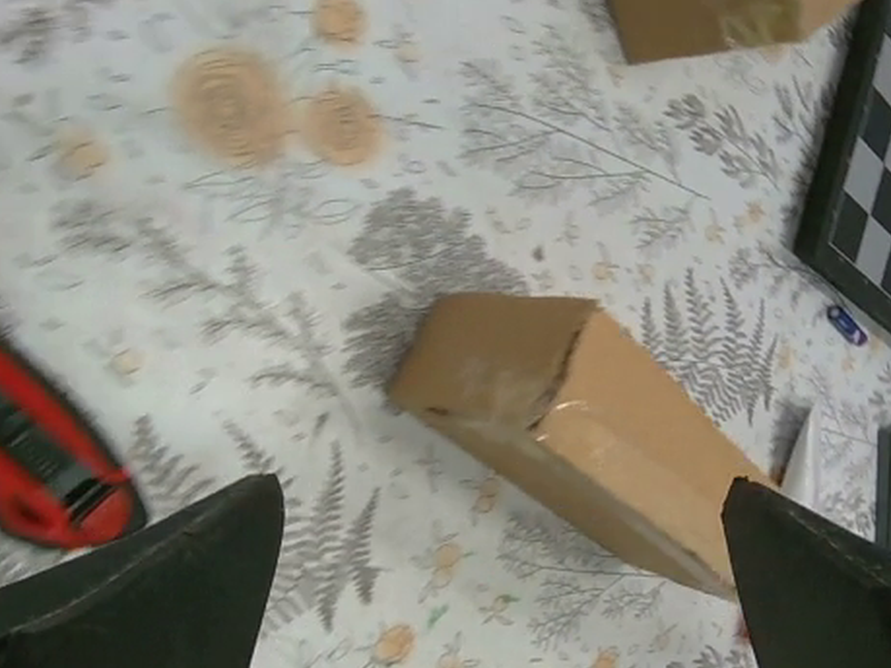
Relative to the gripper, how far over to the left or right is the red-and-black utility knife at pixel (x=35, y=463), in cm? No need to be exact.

My estimate is 14 cm to the left.

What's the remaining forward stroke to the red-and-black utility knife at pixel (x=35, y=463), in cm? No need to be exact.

5 cm more.

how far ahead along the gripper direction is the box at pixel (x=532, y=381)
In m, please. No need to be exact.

0.08 m along the approach axis.

